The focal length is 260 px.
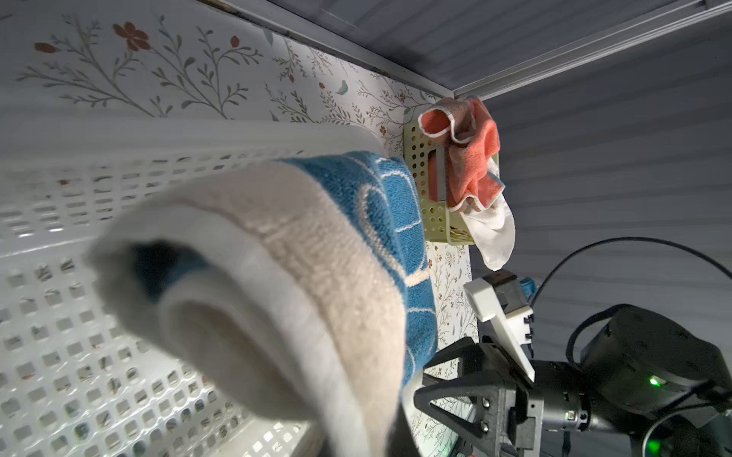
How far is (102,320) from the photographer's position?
17.1 cm

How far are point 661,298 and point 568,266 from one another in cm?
15.7

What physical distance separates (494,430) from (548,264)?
0.543 meters

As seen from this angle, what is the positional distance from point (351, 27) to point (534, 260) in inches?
24.99

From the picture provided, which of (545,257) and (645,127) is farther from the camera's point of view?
(545,257)

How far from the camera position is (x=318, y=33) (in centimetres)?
33.7

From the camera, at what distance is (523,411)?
21.6 cm

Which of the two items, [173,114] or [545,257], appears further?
[545,257]

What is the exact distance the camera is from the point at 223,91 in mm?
234

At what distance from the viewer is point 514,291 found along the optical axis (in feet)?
0.759

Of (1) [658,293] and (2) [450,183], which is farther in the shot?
(1) [658,293]

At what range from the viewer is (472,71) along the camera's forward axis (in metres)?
0.578

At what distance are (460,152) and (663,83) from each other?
0.466 m

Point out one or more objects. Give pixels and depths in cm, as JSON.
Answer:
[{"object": "coral towel", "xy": [471, 158], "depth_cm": 33.5}, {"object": "white towel", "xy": [495, 233], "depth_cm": 50.7}]

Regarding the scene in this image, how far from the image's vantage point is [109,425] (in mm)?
171

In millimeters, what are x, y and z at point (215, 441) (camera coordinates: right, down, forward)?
(-128, 169, 217)

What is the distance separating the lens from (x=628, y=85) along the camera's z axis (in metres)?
0.500

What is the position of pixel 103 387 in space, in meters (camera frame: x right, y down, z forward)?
(-0.174, 0.099, 0.170)
